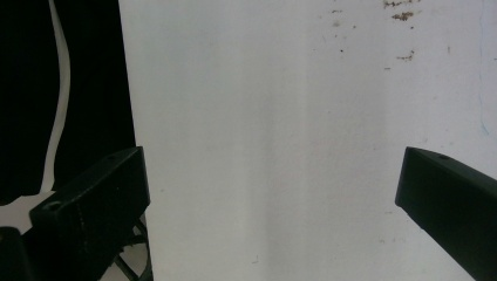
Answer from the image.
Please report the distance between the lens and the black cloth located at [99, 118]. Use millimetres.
About 319 mm
